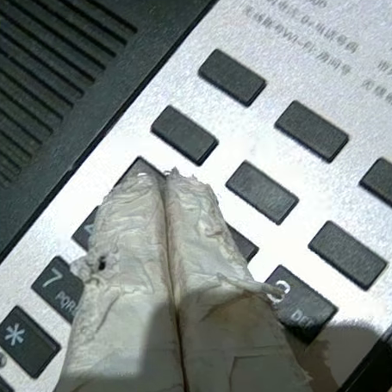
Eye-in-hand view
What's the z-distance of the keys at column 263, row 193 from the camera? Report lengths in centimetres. 12.8 cm, roughly.
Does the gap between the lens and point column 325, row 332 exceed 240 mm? No.
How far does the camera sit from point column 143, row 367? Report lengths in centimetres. 7.5 cm.
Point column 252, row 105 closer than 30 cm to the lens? Yes.
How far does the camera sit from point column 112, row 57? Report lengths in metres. The depth is 0.142 m.
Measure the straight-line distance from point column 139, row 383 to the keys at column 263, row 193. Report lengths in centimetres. About 6.4 cm apart.
